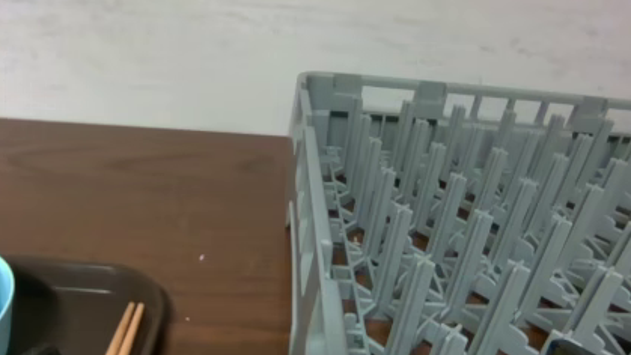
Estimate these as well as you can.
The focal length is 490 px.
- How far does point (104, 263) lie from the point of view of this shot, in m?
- Approx. 0.346 m.
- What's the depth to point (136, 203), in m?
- Approx. 0.444 m.
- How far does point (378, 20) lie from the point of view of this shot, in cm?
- Approx. 56.5 cm.
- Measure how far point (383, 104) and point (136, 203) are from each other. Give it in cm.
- Approx. 29.0 cm.
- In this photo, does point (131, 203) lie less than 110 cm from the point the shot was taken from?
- Yes.
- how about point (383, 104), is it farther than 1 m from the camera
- No.
